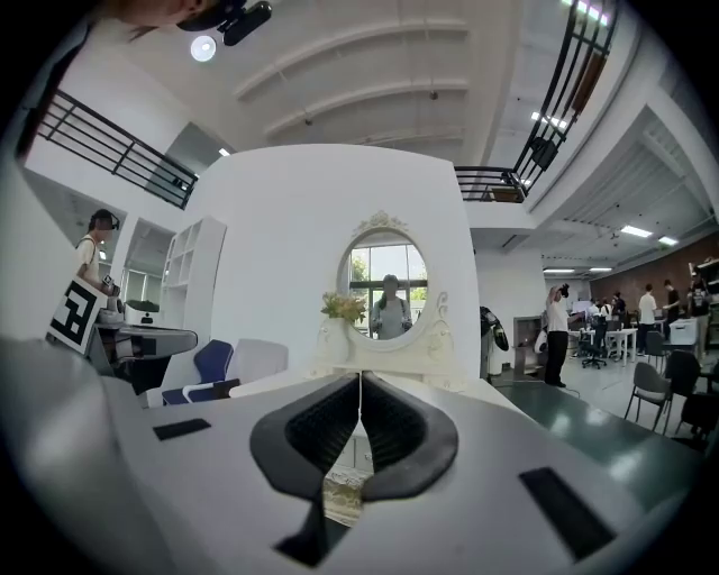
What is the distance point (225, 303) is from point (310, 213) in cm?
98.8

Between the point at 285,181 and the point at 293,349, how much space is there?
49.87 inches

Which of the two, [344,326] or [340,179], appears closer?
[344,326]

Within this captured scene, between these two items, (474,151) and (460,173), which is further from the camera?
(474,151)

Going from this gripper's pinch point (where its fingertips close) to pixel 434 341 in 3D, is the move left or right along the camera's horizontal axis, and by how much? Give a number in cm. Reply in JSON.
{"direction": "right", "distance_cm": 33.2}

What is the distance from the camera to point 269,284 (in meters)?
1.03

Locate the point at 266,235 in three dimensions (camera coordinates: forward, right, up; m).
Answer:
(1.113, -0.673, 0.394)

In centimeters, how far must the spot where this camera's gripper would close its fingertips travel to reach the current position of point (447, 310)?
71.7

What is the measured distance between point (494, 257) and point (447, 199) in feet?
10.13

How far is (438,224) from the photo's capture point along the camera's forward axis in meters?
0.78

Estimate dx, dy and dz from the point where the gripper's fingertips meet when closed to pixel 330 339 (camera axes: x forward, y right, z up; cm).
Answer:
(63.9, -12.3, -17.5)

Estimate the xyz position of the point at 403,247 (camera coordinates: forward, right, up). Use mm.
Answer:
(819, 221, 209)

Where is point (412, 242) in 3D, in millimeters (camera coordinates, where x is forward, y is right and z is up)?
(797, 262, 234)

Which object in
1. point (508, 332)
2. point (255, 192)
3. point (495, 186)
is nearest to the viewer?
point (255, 192)

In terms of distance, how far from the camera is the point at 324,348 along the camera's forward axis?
31.80 inches

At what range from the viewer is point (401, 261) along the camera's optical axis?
817mm

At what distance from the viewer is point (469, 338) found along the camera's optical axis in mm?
658

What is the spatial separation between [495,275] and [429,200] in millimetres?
3077

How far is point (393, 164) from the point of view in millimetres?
920

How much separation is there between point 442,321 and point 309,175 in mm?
1297

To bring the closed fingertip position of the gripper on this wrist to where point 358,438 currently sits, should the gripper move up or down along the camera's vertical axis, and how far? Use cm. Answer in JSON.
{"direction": "down", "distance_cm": 33.6}

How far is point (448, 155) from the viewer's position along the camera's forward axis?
3870 mm

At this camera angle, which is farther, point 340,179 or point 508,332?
point 508,332

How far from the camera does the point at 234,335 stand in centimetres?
107.5

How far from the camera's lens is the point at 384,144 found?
381.6cm

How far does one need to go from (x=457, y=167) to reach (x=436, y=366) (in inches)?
127.44

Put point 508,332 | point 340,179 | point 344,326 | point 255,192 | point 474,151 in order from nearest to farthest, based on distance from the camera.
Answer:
point 344,326
point 340,179
point 255,192
point 508,332
point 474,151
